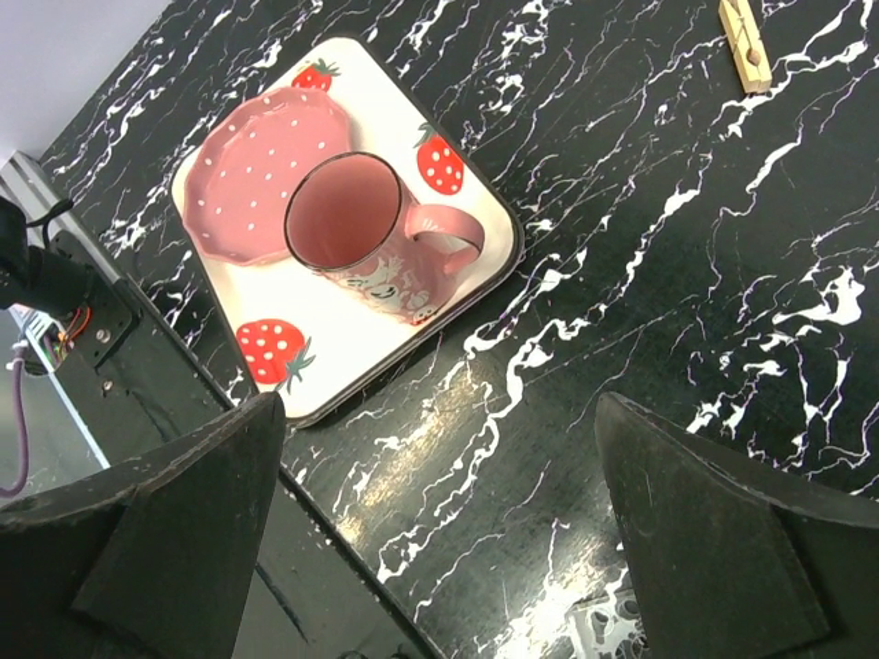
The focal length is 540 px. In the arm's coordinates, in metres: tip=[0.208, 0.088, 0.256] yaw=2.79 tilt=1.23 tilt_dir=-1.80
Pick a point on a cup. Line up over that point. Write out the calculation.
Cup: pixel (355, 225)
Going straight down, the gripper lands at: (558, 477)
Gap right in the image: about -0.124 m
Gap up in the image: about 0.177 m
Image right, in the arm's axes = (cos(yaw), sin(yaw)) = (cos(2.79), sin(2.79)) = (-0.939, 0.344)
Image up, in the arm's axes = (-sin(yaw), cos(yaw)) = (-0.344, -0.939)
Move = gap right * image right + gap up * image up = -0.124 * (-0.939, 0.344) + 0.177 * (-0.344, -0.939) = (0.056, -0.209) m
New position = tip + move = (0.208, 0.088) + (0.056, -0.209) = (0.264, -0.121) m
Distance to move = sqrt(0.056^2 + (-0.209)^2) = 0.216 m
Lined up already (within 0.02 m)? 0.216 >= 0.02, so no
